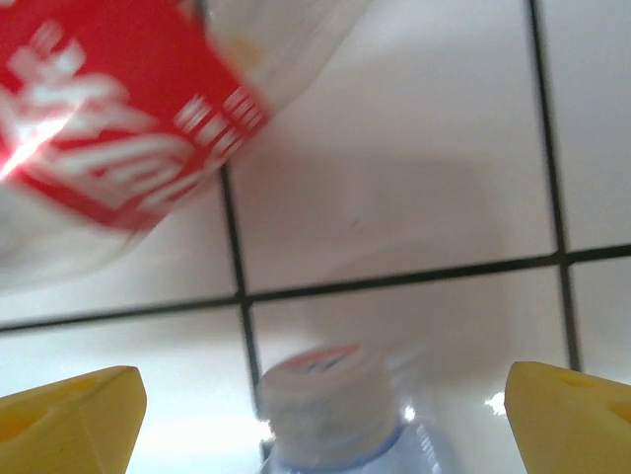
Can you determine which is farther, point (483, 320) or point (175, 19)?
point (483, 320)

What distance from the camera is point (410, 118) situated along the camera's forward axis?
0.388 feet

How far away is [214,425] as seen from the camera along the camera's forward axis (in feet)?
0.426

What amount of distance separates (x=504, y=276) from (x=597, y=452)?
60 mm

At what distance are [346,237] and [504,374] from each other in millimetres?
65

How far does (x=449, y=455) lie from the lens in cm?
12.3

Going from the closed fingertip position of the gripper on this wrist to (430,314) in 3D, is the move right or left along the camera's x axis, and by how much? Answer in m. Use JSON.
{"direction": "right", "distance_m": 0.034}

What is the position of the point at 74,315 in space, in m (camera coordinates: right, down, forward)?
(-0.083, 0.025, 0.132)

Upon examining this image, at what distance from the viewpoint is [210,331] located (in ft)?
0.420

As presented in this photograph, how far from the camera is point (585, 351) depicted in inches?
4.61

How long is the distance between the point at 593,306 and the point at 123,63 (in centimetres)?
13.6

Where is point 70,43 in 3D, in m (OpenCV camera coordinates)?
(-0.041, -0.033, 0.064)

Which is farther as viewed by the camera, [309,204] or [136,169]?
[309,204]

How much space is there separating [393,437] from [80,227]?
0.356 ft

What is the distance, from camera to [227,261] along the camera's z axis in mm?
126

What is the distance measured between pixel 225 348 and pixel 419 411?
0.215 ft

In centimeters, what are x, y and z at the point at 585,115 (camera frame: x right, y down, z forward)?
(8.0, -3.7, 11.4)

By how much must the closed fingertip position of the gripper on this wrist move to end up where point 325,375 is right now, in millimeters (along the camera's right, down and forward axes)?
(1, 9, 32)

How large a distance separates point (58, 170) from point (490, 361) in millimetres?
124

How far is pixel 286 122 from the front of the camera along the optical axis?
122mm

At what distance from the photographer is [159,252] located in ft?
0.420

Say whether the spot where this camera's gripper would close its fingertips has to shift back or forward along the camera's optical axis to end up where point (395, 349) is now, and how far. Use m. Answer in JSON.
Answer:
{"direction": "forward", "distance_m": 0.030}

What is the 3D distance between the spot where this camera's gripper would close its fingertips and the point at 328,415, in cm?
4.0

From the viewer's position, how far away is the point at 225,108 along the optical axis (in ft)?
0.261

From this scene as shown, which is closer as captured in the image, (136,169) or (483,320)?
(136,169)
